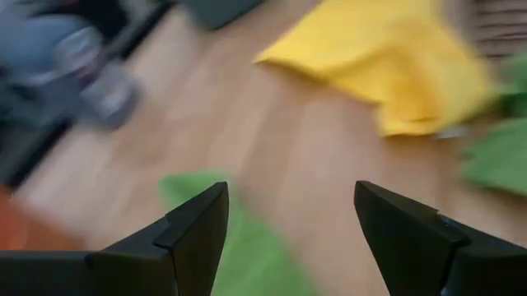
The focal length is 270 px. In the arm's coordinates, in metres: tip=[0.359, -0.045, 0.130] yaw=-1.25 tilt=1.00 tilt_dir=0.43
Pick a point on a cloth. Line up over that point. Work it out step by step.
Cloth: pixel (260, 271)
Spot straight below the gripper: (308, 273)
Gap right in the image ~ -0.040 m
Gap up in the image ~ 0.002 m
Image right, in the arm's axes = (cos(yaw), sin(yaw)) = (cos(-1.25), sin(-1.25)) = (0.315, -0.949)
Image up, in the arm's axes = (-sin(yaw), cos(yaw)) = (0.949, 0.315)
Move = gap right * image right + gap up * image up = -0.040 * (0.315, -0.949) + 0.002 * (0.949, 0.315) = (-0.011, 0.039) m
Target = tip + move = (0.359, -0.045) + (-0.011, 0.039) = (0.348, -0.006) m
Distance to move = sqrt((-0.011)**2 + 0.039**2) = 0.041 m
Lined up before moving (within 0.02 m)? 0.041 >= 0.02, so no
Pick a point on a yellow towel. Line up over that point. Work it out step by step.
Yellow towel: pixel (375, 46)
Spot straight below the gripper: (308, 273)
Gap right in the image ~ 0.107 m
Gap up in the image ~ 0.246 m
Image right, in the arm's axes = (cos(yaw), sin(yaw)) = (cos(-1.25), sin(-1.25)) = (0.315, -0.949)
Image up, in the arm's axes = (-sin(yaw), cos(yaw)) = (0.949, 0.315)
Move = gap right * image right + gap up * image up = 0.107 * (0.315, -0.949) + 0.246 * (0.949, 0.315) = (0.267, -0.024) m
Target = tip + move = (0.359, -0.045) + (0.267, -0.024) = (0.626, -0.069) m
Distance to move = sqrt(0.267**2 + (-0.024)**2) = 0.268 m
Lined up before moving (within 0.02 m)? 0.268 >= 0.02, so no
